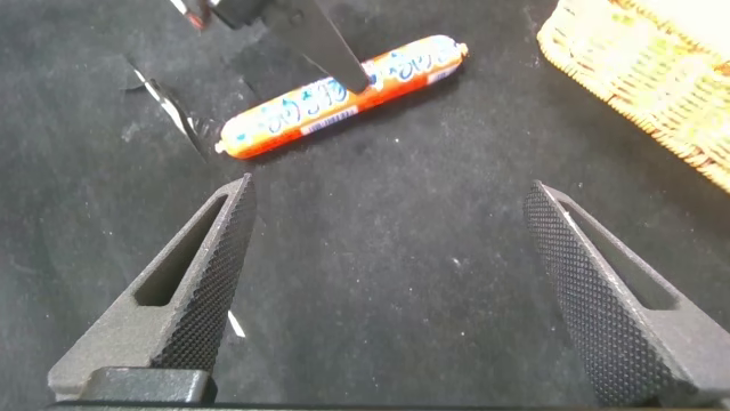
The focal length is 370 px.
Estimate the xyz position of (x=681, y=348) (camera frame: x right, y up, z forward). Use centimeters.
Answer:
(6.0, -2.6, 6.9)

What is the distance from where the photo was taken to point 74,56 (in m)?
0.305

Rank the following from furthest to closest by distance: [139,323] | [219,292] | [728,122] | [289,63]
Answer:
[289,63]
[728,122]
[219,292]
[139,323]

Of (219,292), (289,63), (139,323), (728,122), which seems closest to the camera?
(139,323)

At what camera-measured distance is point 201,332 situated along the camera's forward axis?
0.277 feet

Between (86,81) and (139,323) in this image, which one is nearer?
(139,323)

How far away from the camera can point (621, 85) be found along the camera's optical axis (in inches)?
8.73

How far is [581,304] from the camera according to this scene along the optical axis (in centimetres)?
9.3

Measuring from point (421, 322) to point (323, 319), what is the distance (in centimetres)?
5.7

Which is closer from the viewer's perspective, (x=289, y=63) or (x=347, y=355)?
(x=347, y=355)

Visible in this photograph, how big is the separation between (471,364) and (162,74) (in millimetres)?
301

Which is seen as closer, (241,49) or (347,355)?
(347,355)

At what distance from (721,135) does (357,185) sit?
0.201 meters

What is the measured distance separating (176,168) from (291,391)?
0.169 meters

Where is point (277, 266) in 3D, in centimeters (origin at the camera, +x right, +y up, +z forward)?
(-5.3, -3.6, 23.2)

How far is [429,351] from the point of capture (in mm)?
206

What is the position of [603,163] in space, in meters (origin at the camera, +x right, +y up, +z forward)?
(0.148, 0.028, 0.225)

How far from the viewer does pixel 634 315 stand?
75 mm

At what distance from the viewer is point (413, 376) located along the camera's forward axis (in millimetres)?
203

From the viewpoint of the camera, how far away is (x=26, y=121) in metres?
0.289

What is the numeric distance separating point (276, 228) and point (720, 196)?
263 mm

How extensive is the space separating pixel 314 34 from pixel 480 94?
121 mm

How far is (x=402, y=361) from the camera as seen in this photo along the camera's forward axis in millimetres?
206
